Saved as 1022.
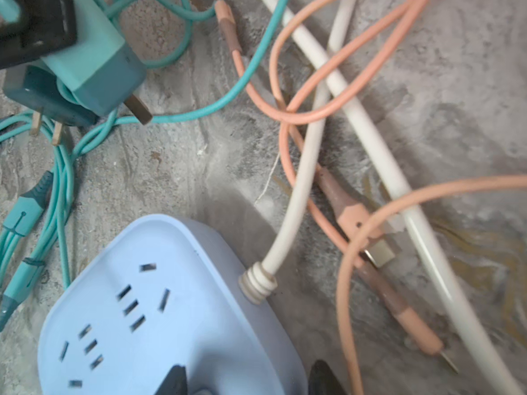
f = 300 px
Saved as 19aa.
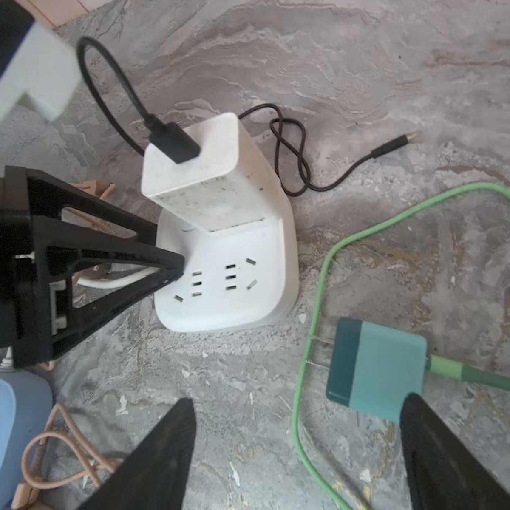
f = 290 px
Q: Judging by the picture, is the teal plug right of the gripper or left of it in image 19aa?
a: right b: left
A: a
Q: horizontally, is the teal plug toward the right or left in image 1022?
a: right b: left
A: b
